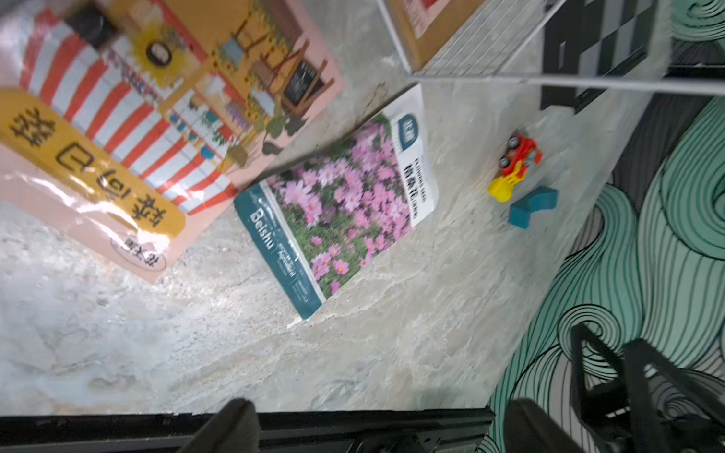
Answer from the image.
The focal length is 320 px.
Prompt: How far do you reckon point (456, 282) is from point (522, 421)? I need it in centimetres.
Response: 33.4 centimetres

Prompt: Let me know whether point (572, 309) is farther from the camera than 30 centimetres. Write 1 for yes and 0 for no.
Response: 1

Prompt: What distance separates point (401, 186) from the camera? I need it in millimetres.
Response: 296 millimetres

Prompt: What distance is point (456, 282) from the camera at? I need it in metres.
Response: 0.406 metres

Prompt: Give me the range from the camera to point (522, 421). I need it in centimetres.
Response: 8.2 centimetres

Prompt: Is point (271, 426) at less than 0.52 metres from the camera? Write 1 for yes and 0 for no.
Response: 1

